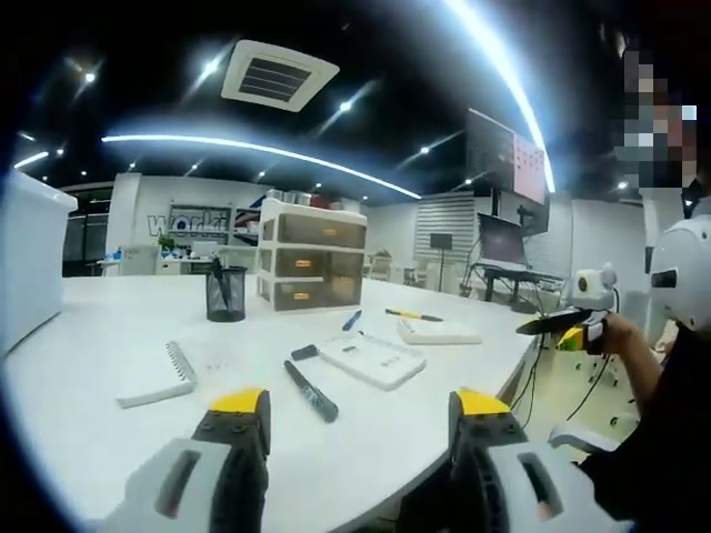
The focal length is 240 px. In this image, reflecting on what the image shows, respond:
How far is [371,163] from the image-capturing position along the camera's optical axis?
13.472ft

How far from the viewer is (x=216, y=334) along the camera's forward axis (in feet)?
1.003

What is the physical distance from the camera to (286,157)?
3.902 meters

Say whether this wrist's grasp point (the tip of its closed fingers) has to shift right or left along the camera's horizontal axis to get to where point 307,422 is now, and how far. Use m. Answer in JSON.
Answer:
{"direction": "left", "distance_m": 0.040}

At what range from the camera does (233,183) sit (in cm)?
455.4

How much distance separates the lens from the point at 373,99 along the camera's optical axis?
86.53 inches

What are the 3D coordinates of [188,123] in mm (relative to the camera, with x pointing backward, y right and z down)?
(-2133, -2532, -2338)

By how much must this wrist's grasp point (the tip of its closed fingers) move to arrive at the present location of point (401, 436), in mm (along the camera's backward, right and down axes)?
(-25, 34, 67)

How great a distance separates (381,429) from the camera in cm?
15.9

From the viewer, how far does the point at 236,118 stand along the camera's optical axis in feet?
7.683

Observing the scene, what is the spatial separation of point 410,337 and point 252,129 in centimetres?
377.2

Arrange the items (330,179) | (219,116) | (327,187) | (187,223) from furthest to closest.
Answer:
(327,187), (330,179), (187,223), (219,116)

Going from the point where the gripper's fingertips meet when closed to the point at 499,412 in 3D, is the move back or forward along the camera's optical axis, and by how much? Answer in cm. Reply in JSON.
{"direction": "back", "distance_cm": 5.0}

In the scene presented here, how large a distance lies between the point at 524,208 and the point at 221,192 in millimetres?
5541

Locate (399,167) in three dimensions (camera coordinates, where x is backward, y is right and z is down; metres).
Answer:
(-4.166, 0.764, -2.263)

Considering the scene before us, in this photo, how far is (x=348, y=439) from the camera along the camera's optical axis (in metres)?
0.145

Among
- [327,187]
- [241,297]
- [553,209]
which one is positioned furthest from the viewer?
[327,187]

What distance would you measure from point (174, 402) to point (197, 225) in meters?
5.360

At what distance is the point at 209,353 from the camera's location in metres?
0.243

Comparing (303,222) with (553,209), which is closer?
(303,222)

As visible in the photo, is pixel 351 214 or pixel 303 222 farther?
pixel 351 214

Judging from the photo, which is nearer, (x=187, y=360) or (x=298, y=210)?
(x=187, y=360)

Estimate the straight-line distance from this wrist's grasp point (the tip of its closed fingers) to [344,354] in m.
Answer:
0.157

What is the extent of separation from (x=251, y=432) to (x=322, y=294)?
17.79 inches

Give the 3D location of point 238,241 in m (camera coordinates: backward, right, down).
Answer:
(-4.565, -2.652, -0.893)

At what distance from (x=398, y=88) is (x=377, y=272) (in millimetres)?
3284

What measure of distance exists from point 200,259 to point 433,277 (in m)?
4.424
